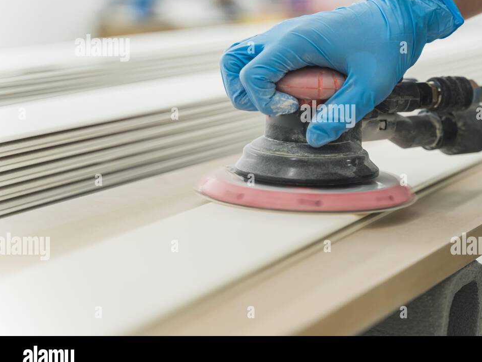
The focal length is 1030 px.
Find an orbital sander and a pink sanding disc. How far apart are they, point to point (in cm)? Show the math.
Orbital sander: pixel (347, 156), depth ~ 71.7 cm
Pink sanding disc: pixel (308, 196), depth ~ 69.0 cm
Difference across the image ~ 3.7 cm
Depth difference = 71.7 - 69.0 = 2.7 cm
Distance = sqrt(difference across the image**2 + depth difference**2) = sqrt(3.7**2 + 2.7**2) = 4.6 cm
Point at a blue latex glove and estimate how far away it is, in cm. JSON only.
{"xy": [343, 50], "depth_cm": 69.2}
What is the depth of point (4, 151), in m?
0.71
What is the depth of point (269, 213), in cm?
68.5
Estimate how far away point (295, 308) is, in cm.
56.2
